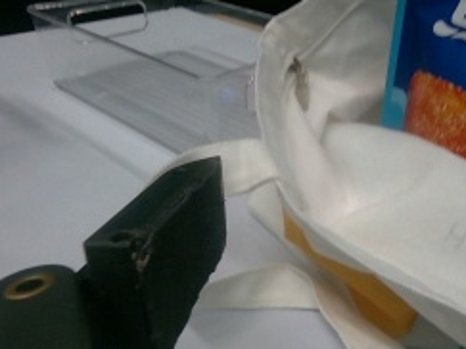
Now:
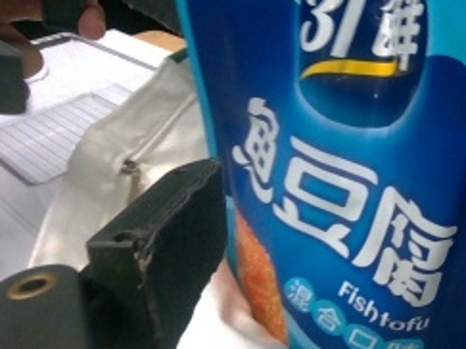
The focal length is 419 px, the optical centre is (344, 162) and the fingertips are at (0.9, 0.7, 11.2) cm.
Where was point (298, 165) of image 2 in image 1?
out of view
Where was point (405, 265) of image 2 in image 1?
out of view
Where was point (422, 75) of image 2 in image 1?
out of view
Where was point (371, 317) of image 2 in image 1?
out of view
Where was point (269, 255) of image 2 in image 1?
out of view
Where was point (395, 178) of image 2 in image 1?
out of view
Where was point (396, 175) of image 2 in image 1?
out of view
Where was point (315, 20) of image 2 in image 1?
out of view
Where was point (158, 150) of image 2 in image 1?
[318, 55]
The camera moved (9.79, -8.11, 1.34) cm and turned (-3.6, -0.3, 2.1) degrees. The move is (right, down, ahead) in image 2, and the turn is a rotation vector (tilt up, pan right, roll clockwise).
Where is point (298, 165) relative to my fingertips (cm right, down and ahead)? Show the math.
Match in image 1: out of view, so can't triangulate
Estimated depth ≈ 15.6 cm
Right of the camera = (x − centre x) × depth ÷ focal length = (298 − 344) × 15.6 ÷ 419 = -1.7 cm
Down from the camera = (y − centre y) × depth ÷ focal length = (165 − 162) × 15.6 ÷ 419 = 0.1 cm
From the fingertips = (right, down, depth) − fingertips = (-1.7, 0.1, 15.6) − (0.9, 0.7, 11.2) = (-2.6, -0.6, 4.4) cm
Between the fingers? no
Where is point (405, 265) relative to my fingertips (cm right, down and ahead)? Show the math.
Match in image 1: out of view, so can't triangulate
Estimated depth ≈ 13.5 cm
Right of the camera = (x − centre x) × depth ÷ focal length = (405 − 344) × 13.5 ÷ 419 = 2.0 cm
Down from the camera = (y − centre y) × depth ÷ focal length = (265 − 162) × 13.5 ÷ 419 = 3.3 cm
From the fingertips = (right, down, depth) − fingertips = (2.0, 3.3, 13.5) − (0.9, 0.7, 11.2) = (1.1, 2.6, 2.3) cm
Between the fingers? no
